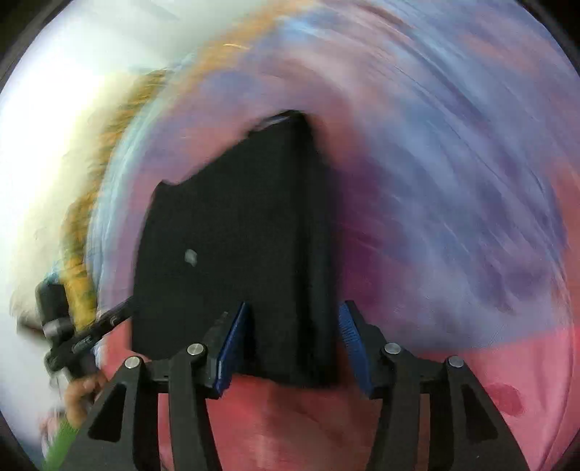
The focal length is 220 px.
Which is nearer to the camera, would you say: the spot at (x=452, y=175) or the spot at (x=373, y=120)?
spot at (x=452, y=175)

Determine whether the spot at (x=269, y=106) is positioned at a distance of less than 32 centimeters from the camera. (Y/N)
Y

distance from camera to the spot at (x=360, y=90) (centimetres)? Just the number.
16.3

